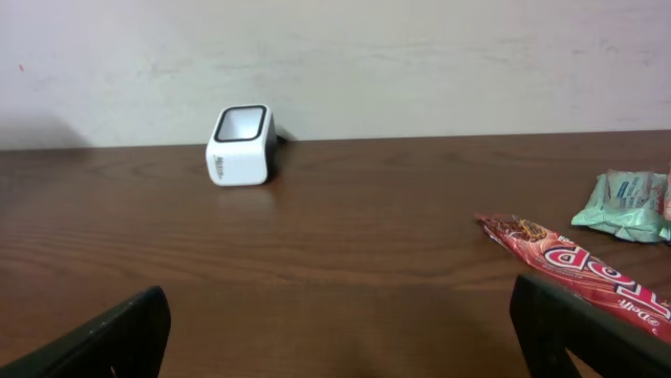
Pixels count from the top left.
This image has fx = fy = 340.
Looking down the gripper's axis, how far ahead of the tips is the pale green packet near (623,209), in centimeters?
22.5 centimeters
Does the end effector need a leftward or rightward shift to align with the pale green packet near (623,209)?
right
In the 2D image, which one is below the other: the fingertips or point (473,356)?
point (473,356)
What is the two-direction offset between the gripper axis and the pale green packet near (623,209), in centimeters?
28.7 centimeters to the right, then 8.7 centimeters down
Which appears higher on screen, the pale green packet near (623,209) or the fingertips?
the pale green packet near (623,209)
